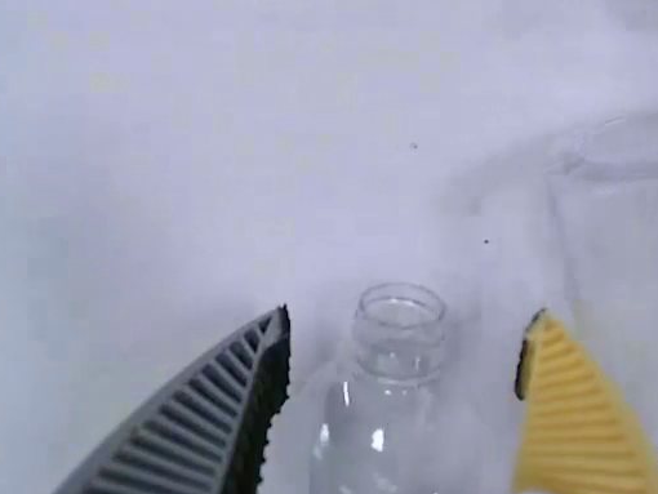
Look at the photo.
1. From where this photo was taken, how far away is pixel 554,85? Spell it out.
One hundred twenty-five millimetres.
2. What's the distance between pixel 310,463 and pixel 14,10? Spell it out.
One hundred thirty-nine millimetres.
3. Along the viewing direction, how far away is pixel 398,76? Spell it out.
One hundred thirty millimetres.
